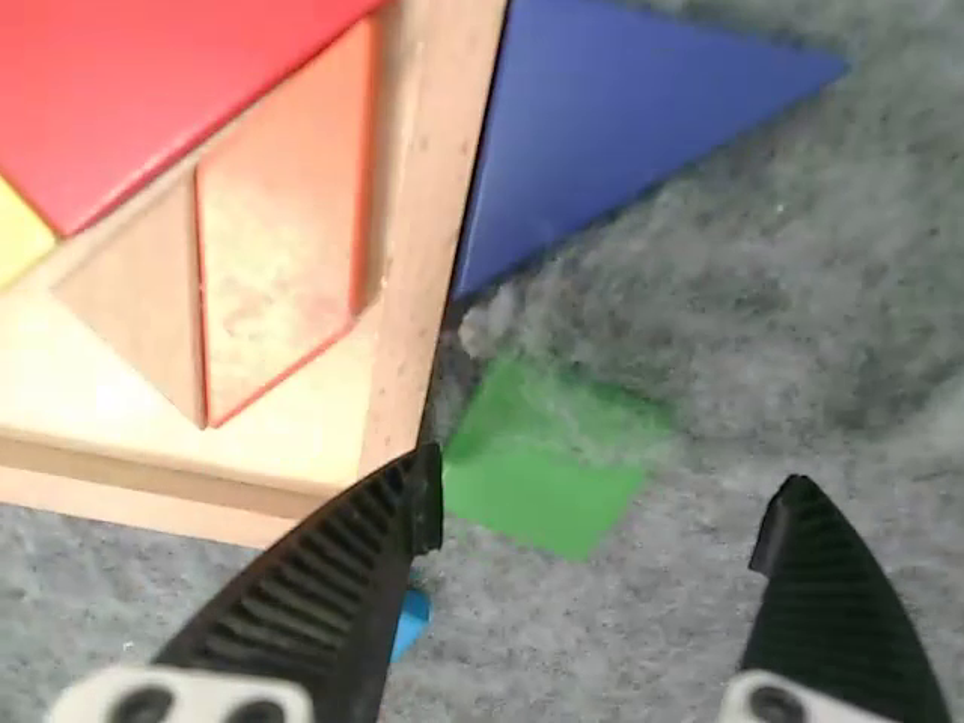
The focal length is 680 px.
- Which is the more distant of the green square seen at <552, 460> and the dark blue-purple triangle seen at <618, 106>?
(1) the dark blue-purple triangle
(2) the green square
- (2) the green square
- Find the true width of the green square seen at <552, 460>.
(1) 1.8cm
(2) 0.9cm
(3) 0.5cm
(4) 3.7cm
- (4) 3.7cm
